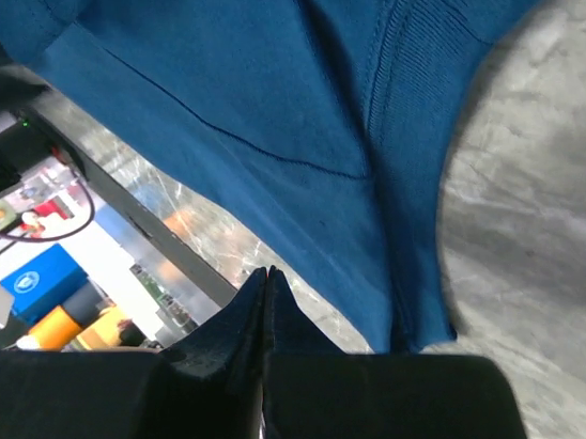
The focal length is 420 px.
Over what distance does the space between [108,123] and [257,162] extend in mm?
163

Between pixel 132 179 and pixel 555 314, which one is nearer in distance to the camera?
pixel 555 314

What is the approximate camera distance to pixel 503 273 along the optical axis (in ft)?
0.42

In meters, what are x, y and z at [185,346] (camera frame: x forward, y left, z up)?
(0.080, 0.021, -0.025)

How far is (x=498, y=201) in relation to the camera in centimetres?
11.1

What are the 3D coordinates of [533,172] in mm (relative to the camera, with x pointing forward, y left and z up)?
(98, -56, 11)

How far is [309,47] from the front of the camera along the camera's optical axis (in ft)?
0.36

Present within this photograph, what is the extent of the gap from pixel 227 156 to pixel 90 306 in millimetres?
2805

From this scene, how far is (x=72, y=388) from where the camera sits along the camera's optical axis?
3.2 centimetres

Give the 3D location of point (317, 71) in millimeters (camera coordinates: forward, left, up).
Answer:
(115, -7, 40)

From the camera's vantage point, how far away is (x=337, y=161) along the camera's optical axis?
134 millimetres

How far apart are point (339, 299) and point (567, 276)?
0.10 metres

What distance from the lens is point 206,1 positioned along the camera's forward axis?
13.1cm

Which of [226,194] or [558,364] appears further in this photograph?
[226,194]

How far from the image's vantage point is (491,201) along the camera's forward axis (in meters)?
0.11

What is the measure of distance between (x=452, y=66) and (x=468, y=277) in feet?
0.26

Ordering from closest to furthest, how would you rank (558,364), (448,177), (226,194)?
(448,177), (558,364), (226,194)

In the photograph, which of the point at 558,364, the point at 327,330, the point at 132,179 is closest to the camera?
the point at 558,364

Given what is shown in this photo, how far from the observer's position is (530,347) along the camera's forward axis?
0.14 meters

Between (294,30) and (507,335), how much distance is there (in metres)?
0.12

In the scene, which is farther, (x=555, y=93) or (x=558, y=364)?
(x=558, y=364)

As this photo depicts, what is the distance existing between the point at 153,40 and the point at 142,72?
33 mm

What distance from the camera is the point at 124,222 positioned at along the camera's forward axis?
0.65 m
